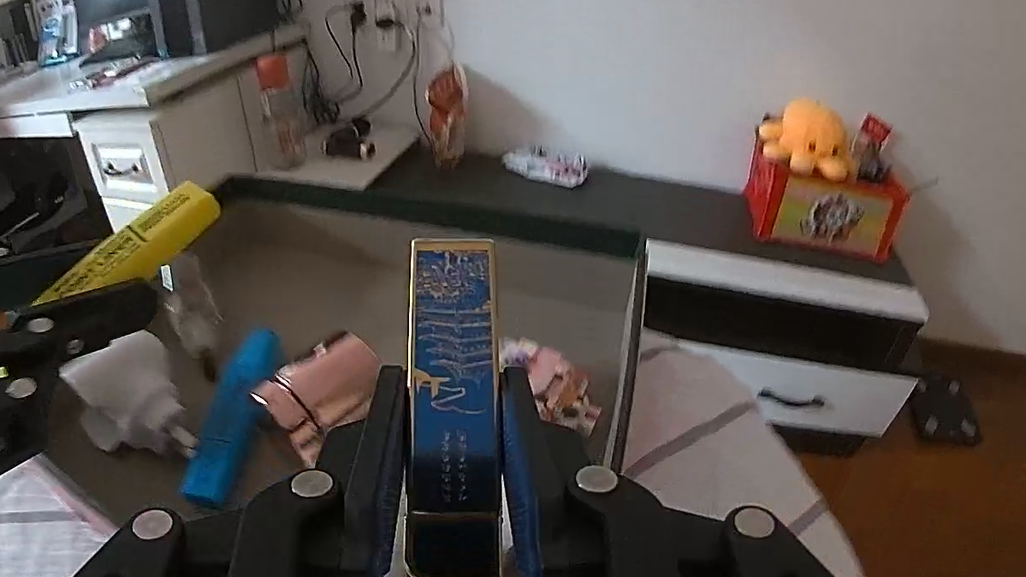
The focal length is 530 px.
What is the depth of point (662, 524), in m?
0.063
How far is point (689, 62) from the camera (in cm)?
98.9
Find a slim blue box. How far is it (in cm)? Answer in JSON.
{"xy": [456, 420], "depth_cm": 10.1}
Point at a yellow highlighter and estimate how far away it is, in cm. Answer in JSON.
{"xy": [133, 254], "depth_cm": 15.6}
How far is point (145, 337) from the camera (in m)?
0.224
